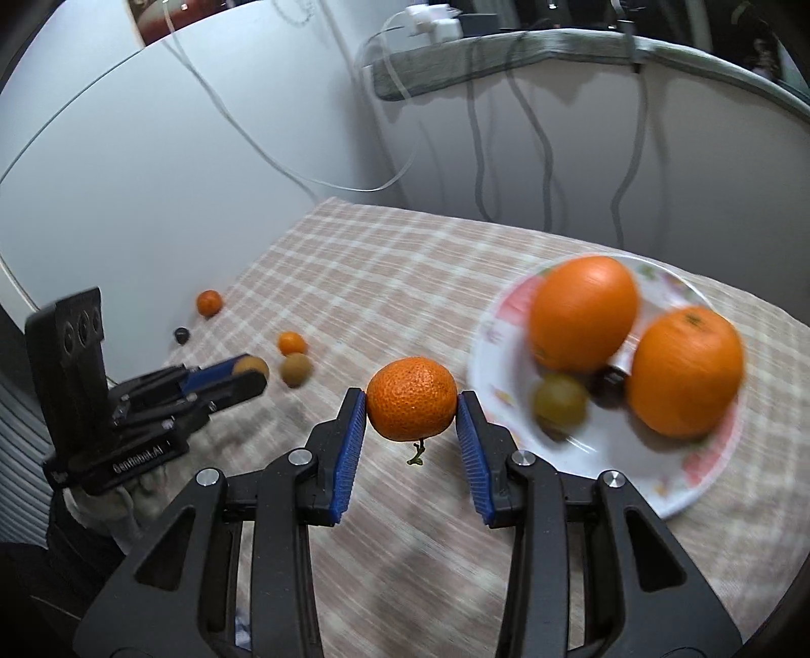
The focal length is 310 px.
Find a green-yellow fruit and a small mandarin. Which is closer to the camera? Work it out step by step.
Green-yellow fruit: pixel (561, 402), depth ~ 14.1 cm
Small mandarin: pixel (411, 398), depth ~ 10.8 cm
Depths: 10.8 < 14.1
Answer: small mandarin
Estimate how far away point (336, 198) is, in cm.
47.0
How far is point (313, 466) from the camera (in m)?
0.074
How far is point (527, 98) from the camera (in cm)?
31.6
